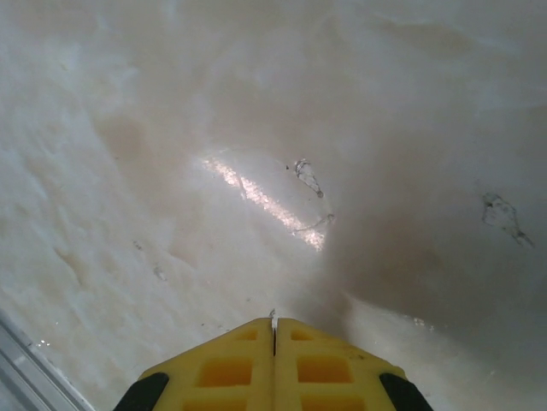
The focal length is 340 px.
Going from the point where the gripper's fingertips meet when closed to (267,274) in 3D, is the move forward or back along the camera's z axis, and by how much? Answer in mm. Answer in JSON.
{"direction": "forward", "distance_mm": 26}

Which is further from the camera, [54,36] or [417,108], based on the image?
[54,36]

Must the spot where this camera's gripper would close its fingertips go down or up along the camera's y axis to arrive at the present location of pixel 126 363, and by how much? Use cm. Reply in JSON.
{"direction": "down", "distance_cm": 4.4}

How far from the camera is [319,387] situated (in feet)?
0.194

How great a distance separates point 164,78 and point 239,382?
99 mm

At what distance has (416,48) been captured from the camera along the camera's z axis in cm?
8.2

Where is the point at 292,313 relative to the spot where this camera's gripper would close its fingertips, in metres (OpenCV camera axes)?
(0.006, 0.002, 0.025)

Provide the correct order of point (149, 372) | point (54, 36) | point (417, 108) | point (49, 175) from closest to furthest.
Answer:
point (149, 372) → point (417, 108) → point (54, 36) → point (49, 175)

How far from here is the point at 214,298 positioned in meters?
0.133

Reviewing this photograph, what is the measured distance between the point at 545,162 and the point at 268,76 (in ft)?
0.244

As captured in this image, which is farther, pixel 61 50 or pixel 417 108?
pixel 61 50

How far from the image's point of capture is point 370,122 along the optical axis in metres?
0.091

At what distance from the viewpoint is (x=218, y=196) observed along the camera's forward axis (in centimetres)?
12.0

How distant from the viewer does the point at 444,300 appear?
0.095 m

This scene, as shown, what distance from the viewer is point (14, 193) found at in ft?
0.583

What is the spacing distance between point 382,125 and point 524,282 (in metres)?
0.054

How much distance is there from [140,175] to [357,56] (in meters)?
0.092

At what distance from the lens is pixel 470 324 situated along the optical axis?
9.3 cm

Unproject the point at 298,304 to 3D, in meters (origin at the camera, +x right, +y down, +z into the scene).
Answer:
(0.009, 0.033, 0.117)

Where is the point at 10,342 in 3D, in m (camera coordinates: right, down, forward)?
(-0.180, 0.091, 0.227)

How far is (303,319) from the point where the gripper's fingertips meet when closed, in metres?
0.026

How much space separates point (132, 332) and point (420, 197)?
5.70 inches

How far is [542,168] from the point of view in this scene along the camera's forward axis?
0.254ft

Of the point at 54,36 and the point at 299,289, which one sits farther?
the point at 54,36

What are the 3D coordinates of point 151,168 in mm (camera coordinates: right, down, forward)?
(-47, -16, 130)

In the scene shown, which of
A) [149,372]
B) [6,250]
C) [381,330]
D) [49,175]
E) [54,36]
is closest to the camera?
[149,372]

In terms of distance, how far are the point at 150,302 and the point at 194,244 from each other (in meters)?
0.043
